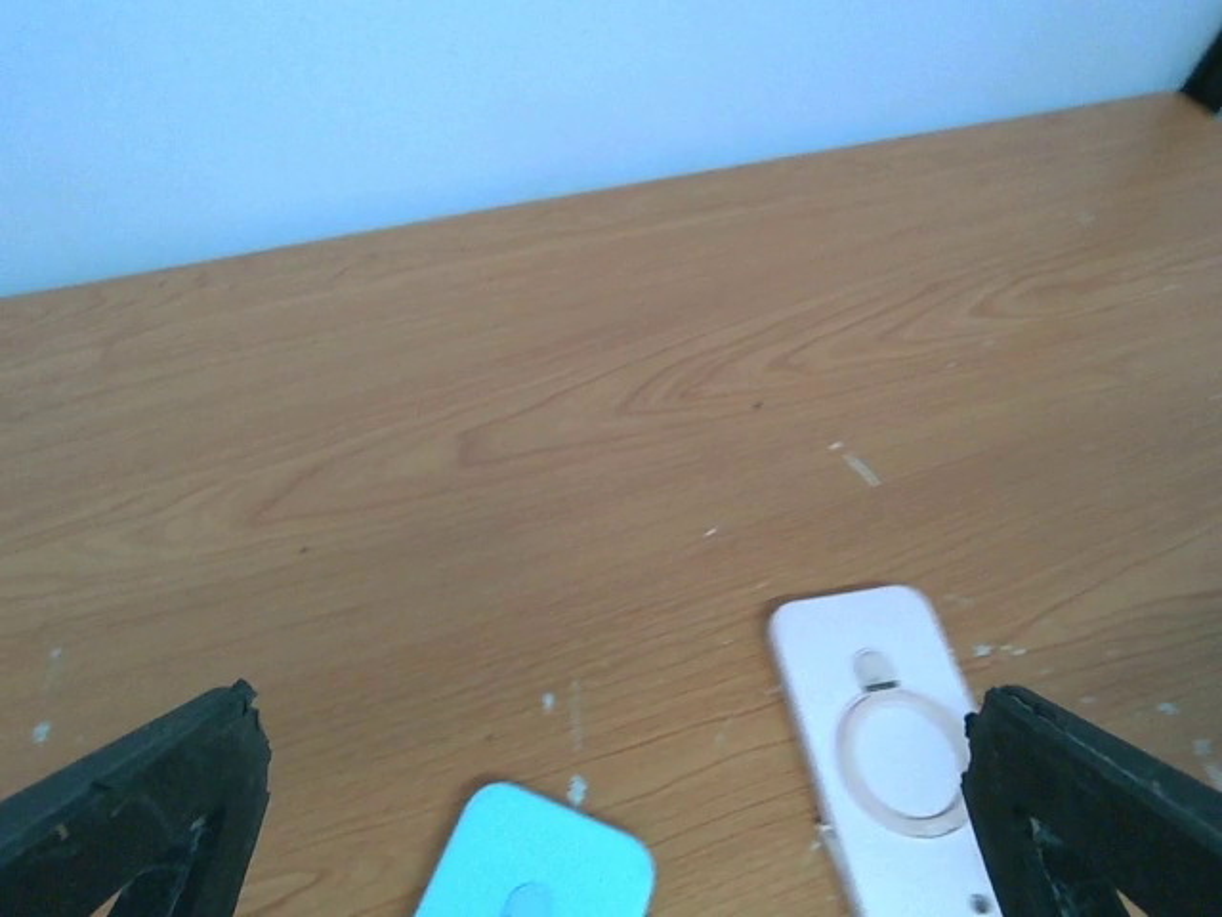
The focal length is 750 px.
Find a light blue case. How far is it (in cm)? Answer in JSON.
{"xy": [524, 854], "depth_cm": 27.1}
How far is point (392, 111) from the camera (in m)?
0.448
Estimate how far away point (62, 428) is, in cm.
39.1
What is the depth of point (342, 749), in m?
0.301
